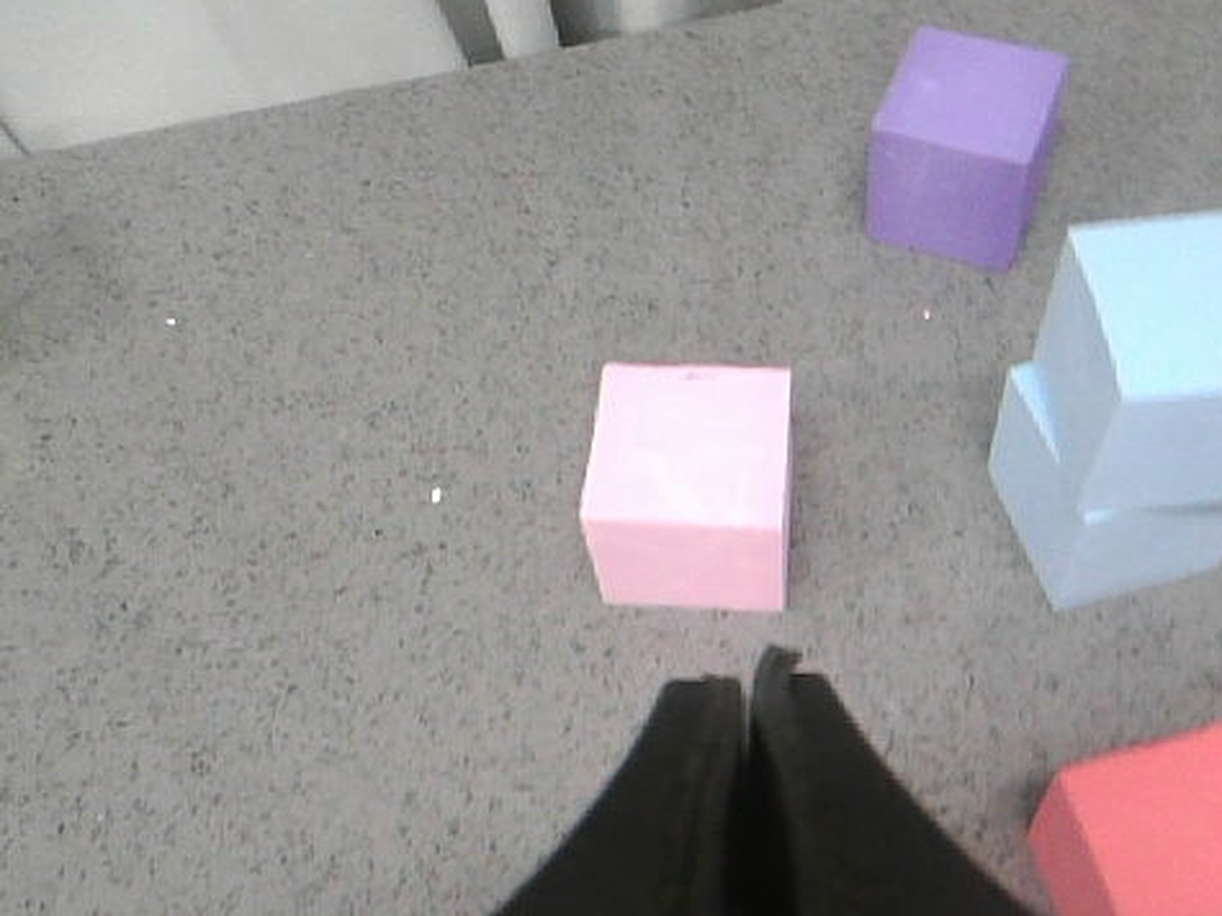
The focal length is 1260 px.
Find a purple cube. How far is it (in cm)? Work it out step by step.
Pixel: (966, 119)
Endpoints: (934, 254), (985, 39)
Span in the image = √((985 - 934)² + (254 - 39)²) = 221 px
Actual span ≈ 8.2 cm
Depth = focal length · actual span / span in the image = 1260 · 8.2 / 221 = 46.8 cm
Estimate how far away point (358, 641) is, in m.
0.43
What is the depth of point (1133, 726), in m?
0.40
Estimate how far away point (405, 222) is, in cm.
53.0
